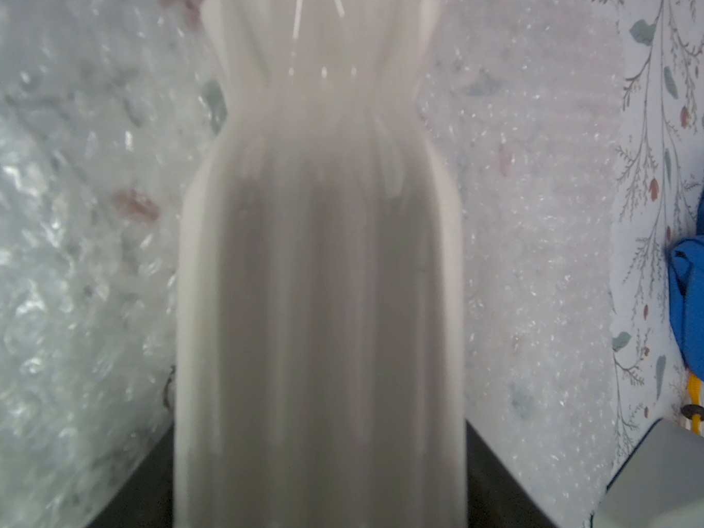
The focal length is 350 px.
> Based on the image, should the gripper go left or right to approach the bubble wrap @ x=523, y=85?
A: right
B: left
A
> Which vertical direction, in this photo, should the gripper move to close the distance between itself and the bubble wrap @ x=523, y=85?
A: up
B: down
A
